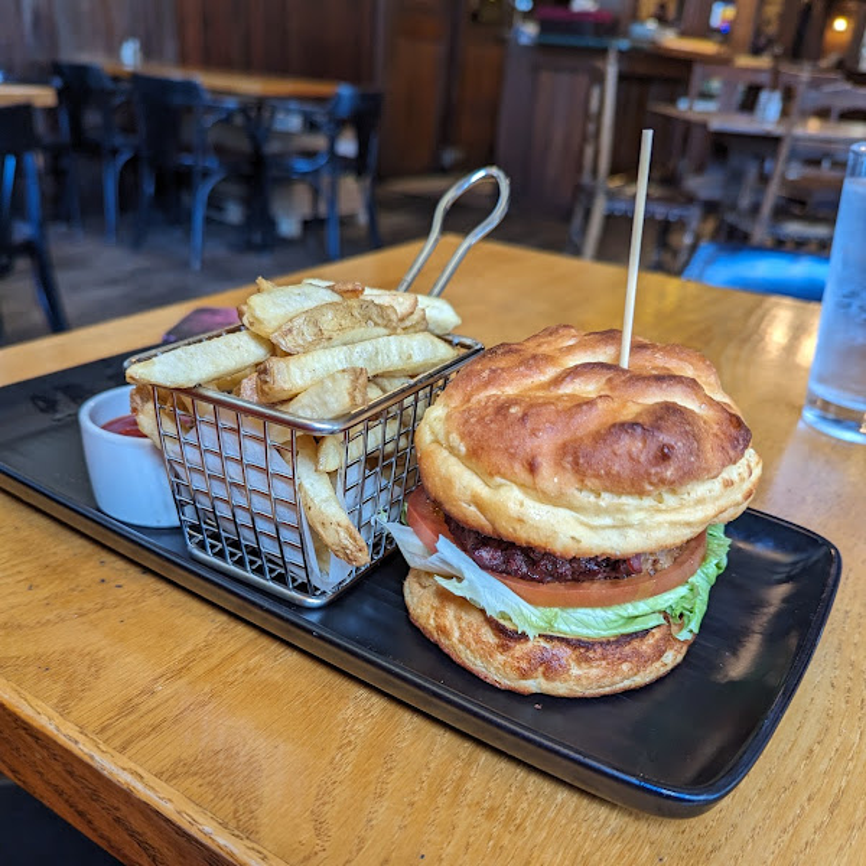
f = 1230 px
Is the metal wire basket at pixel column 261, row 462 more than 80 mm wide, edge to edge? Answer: yes
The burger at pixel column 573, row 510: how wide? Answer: 111 mm
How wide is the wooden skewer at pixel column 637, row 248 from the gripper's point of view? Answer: 3 mm
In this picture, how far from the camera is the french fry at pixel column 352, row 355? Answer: 430 mm
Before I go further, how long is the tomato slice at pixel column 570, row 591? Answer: 95 mm
